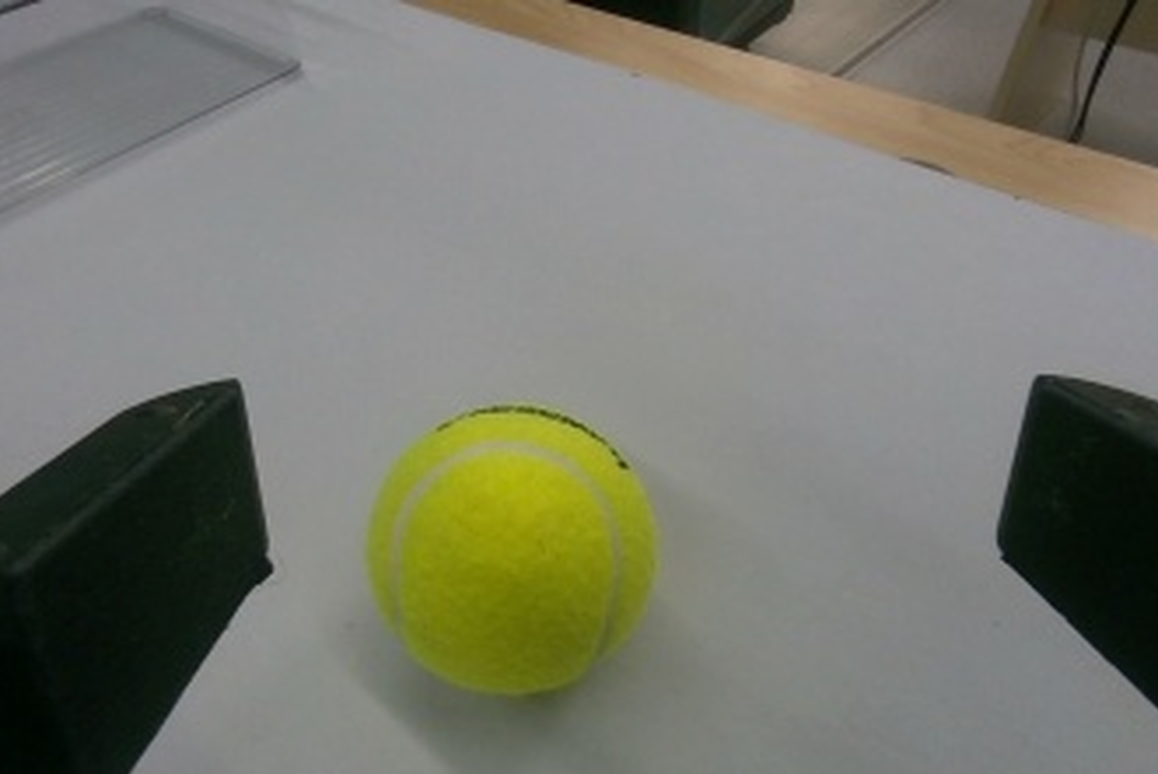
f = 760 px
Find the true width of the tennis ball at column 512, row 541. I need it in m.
0.063 m
